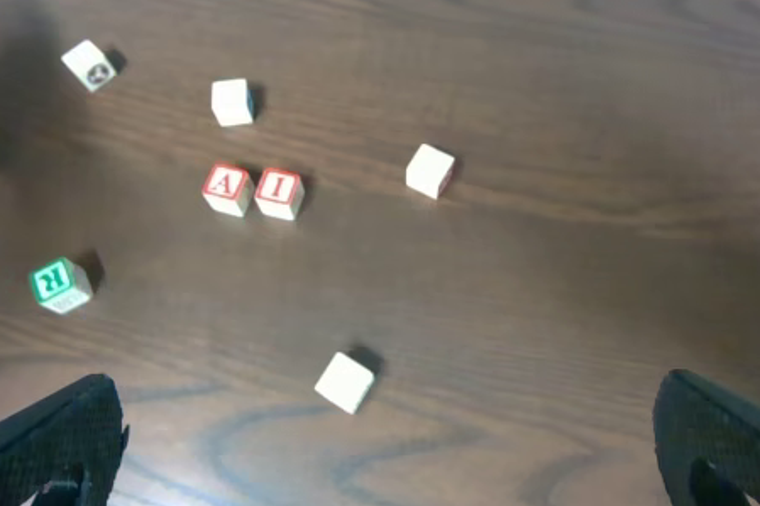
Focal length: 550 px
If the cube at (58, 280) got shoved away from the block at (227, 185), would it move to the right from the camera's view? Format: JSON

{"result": "no"}

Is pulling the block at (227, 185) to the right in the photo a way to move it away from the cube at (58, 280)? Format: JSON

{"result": "yes"}

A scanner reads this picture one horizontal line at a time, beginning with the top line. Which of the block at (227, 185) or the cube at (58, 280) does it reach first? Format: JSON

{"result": "the block"}

